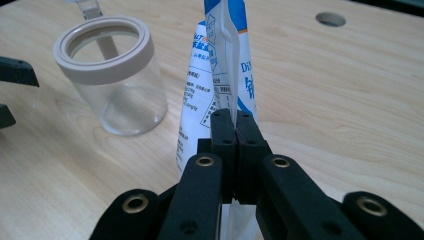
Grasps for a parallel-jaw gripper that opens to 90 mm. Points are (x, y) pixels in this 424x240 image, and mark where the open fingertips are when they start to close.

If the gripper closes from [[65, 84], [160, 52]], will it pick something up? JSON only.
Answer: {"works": true}

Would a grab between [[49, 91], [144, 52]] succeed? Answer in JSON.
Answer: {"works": false, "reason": "finger_hits_object"}

